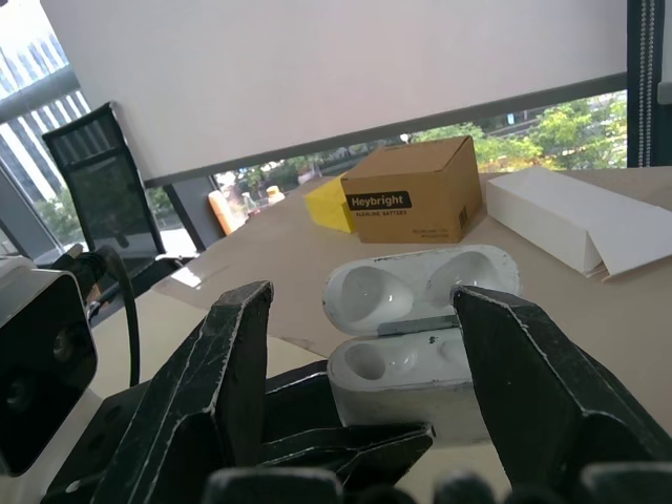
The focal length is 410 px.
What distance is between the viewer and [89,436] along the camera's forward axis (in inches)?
4.42

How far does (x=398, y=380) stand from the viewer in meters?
0.104

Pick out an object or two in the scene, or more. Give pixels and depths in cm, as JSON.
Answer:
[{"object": "case", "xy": [414, 368], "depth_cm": 10.5}]

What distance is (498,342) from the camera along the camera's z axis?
7.8cm

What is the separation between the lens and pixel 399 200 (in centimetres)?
42.6

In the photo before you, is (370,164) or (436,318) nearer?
(436,318)

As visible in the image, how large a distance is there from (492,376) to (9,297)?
0.379 feet

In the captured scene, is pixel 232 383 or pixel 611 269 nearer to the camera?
pixel 232 383

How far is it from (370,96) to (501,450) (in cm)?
82.8

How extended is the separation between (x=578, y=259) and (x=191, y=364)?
0.331 m

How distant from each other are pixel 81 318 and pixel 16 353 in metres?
0.023

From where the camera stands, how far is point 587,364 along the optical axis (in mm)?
65

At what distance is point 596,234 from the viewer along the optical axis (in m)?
0.308

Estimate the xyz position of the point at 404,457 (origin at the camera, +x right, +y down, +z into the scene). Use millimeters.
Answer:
(15, 48, 95)

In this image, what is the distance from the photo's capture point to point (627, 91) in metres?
0.603

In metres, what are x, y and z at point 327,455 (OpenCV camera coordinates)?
(-0.003, 0.047, 0.094)

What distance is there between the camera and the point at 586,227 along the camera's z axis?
1.031ft
